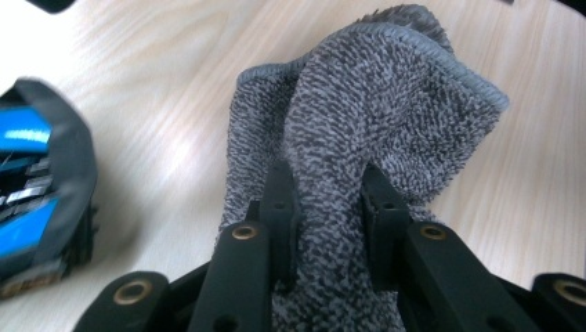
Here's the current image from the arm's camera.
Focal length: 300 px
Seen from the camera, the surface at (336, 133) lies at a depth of 7.6 cm.
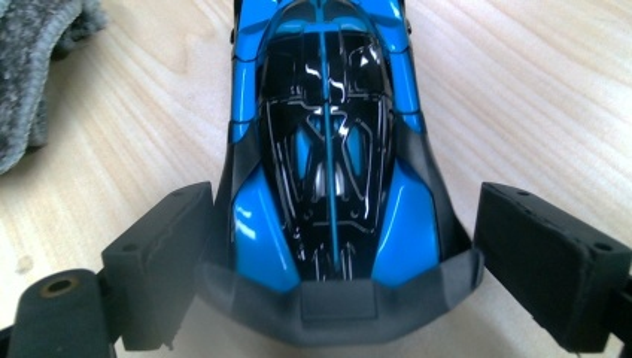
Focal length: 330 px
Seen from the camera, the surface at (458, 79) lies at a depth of 13.5 cm.
